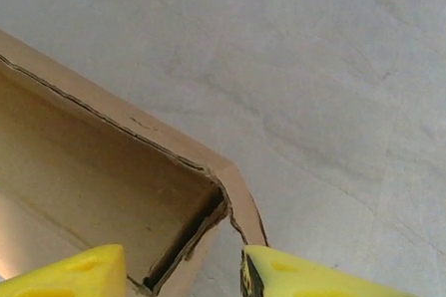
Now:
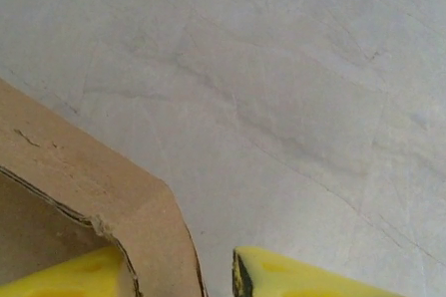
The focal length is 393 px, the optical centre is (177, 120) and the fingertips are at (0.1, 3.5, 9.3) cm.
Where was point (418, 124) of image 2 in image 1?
[428, 135]
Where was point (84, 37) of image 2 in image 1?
[126, 60]
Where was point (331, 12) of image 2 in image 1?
[346, 37]
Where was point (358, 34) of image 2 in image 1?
[371, 56]
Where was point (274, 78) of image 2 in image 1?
[296, 95]
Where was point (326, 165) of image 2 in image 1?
[345, 172]
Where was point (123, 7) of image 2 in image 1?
[160, 34]
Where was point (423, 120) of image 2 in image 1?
[432, 132]
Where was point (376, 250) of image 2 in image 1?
[393, 248]
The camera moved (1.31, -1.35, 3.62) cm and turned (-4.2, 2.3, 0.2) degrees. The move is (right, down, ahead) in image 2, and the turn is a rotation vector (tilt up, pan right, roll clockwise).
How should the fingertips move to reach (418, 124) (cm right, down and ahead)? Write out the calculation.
In image 1: (428, 135)
Lens distortion: small
Without the rotation = (428, 135) rotated by (4.2, -2.3, -0.2) degrees = (406, 105)
Shift in y = 105 - 124 = -19 px
Pixels from centre = 105 - 120 = -15 px
Depth = (focal length × move down - pixels from centre × move ahead) / shift = (393 × (-1.35) - (-15) × 3.62) / (-19) = (-530.55 - (-54.3)) / (-19) = -476.25 / (-19) = 25.1 cm
Right of the camera ≈ 15.6 cm
Down from the camera ≈ 0.3 cm
From the fingertips = (right, down, depth) - fingertips = (15.6, 0.3, 25.1) - (0.1, 3.5, 9.3) = (15.5, -3.2, 15.8) cm
Would closing now pinch that exact spot? no
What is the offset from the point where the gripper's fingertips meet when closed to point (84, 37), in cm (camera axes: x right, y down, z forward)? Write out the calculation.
In image 1: (126, 60)
Lens distortion: small
Without the rotation = (126, 60) rotated by (4.2, -2.3, -0.2) degrees = (109, 30)
Shift in x = 109 - 84 = 25 px
Pixels from centre = 109 - 177 = -68 px
Depth = (focal length × move right - pixels from centre × move ahead) / shift = (393 × 1.31 - (-68) × 3.62) / 25 = (514.83 - (-246.16)) / 25 = 760.99 / 25 = 30.4 cm
Right of the camera = (x - centre x) × depth / focal length = (84 - 177) × 30.4 / 393 = -7.2 cm
Down from the camera = (y - centre y) × depth / focal length = (37 - 120) × 30.4 / 393 = -6.4 cm
From the fingertips = (right, down, depth) - fingertips = (-7.2, -6.4, 30.4) - (0.1, 3.5, 9.3) = (-7.3, -9.9, 21.1) cm
Would closing now pinch that exact spot? no
